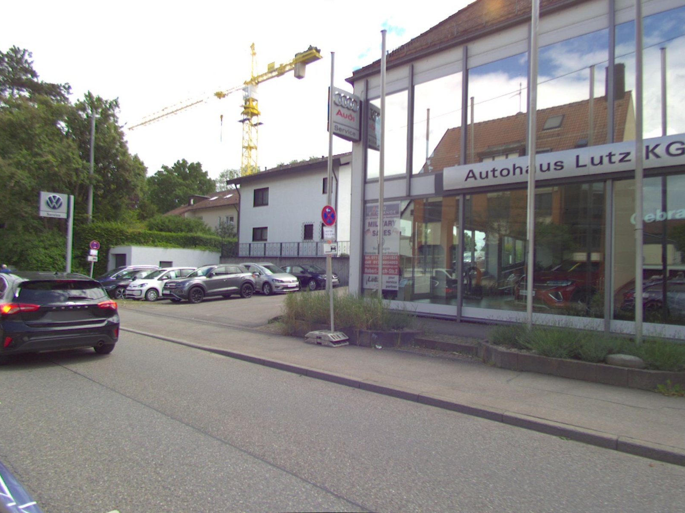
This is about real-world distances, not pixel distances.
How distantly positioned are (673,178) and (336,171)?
1920 centimetres

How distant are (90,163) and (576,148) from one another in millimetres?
31823

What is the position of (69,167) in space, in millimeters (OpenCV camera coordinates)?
(-17717, -5605, 27202)

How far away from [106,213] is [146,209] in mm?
50198

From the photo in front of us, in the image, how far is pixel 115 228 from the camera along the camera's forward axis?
94.9 ft

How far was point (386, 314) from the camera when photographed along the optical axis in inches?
326

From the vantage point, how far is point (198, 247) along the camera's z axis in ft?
109

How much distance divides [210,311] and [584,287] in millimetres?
10956

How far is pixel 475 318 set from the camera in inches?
378

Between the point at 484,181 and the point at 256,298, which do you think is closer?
the point at 484,181

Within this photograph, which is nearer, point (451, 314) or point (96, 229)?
point (451, 314)

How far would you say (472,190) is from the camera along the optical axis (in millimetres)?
9815

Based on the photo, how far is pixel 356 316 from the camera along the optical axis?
27.4ft

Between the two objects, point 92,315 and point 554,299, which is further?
point 554,299

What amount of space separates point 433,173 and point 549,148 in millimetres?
2605

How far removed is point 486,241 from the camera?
19891mm

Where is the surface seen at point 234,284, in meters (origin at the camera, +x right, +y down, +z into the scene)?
(-4.75, 1.18, 18.65)

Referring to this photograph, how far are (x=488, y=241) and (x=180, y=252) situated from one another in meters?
19.9

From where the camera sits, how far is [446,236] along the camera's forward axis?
15719 mm

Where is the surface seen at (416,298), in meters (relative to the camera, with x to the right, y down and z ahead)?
(1.49, 0.82, 8.64)

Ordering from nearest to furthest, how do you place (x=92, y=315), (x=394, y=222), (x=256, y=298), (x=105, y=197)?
(x=92, y=315) → (x=394, y=222) → (x=256, y=298) → (x=105, y=197)

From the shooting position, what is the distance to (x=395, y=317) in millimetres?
8368

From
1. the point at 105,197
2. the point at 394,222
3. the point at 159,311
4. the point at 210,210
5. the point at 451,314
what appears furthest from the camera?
the point at 210,210
